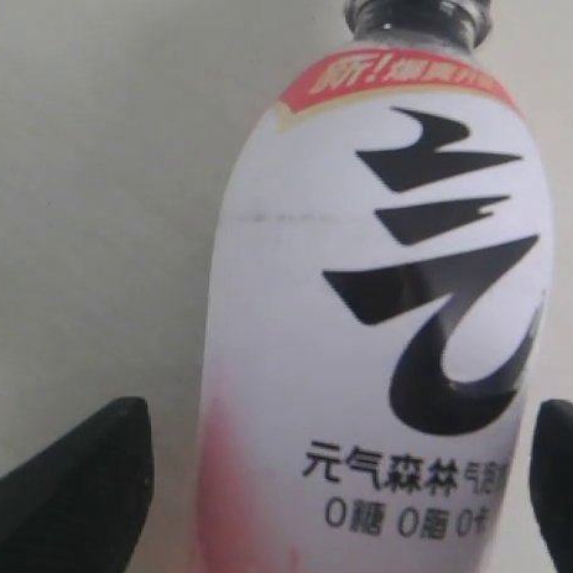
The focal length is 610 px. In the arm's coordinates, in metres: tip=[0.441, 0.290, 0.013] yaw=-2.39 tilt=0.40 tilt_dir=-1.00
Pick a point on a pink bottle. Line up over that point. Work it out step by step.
Pink bottle: at (383, 271)
Spot straight below the gripper: (349, 444)
Gap right in the image ≈ 0.001 m
Gap up in the image ≈ 0.033 m
Image right, in the arm's axes = (cos(yaw), sin(yaw)) = (cos(-2.39), sin(-2.39)) = (-0.731, -0.683)
Image up, in the arm's axes = (-sin(yaw), cos(yaw)) = (0.683, -0.731)
Move = gap right * image right + gap up * image up = 0.001 * (-0.731, -0.683) + 0.033 * (0.683, -0.731) = (0.022, -0.025) m
New position = tip + move = (0.441, 0.290) + (0.022, -0.025) = (0.463, 0.265) m
Length of the move = sqrt(0.022^2 + (-0.025)^2) = 0.033 m
Lined up to begin with (within 0.02 m)? 0.033 >= 0.02, so no
